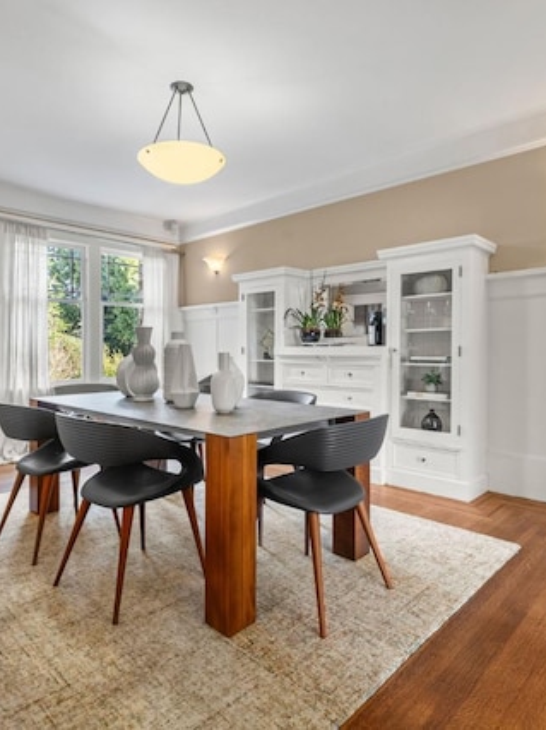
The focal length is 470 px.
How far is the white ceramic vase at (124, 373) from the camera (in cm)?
288.7
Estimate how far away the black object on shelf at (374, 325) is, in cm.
407.0
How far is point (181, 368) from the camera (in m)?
2.561
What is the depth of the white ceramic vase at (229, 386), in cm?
231.8
